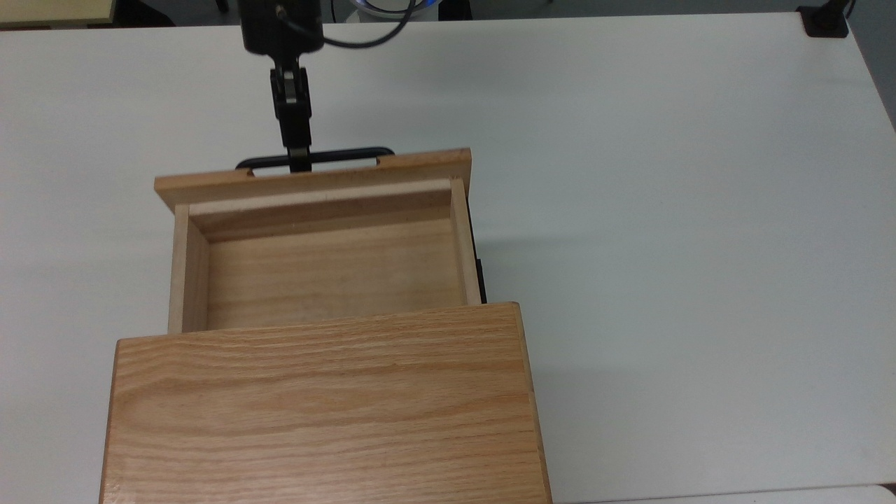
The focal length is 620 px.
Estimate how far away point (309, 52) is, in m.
0.577
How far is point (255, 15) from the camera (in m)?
0.552
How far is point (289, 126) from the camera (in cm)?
58.4
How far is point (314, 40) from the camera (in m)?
0.578
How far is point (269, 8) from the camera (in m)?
0.546
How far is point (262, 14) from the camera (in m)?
0.550
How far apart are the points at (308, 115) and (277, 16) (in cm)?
9.8
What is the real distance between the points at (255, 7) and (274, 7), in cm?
1.6
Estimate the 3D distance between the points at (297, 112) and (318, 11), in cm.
9.4
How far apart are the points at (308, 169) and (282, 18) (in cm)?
15.3
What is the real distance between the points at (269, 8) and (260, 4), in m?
0.008
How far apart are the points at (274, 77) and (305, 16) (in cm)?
6.6
